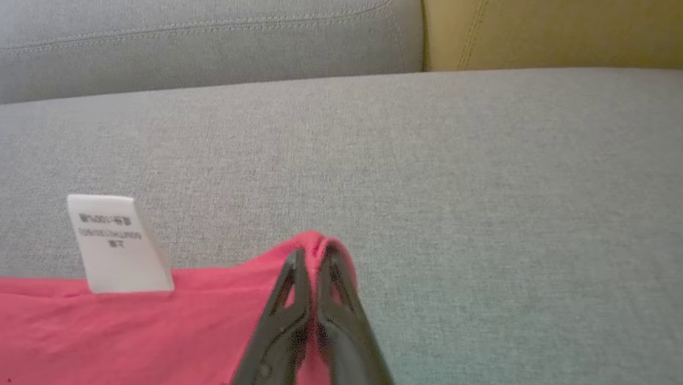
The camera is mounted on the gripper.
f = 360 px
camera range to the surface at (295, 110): 27 cm
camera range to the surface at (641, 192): 22 cm
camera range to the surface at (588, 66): 37 cm
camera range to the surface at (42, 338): 16 cm
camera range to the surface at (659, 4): 32 cm
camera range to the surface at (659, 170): 23 cm
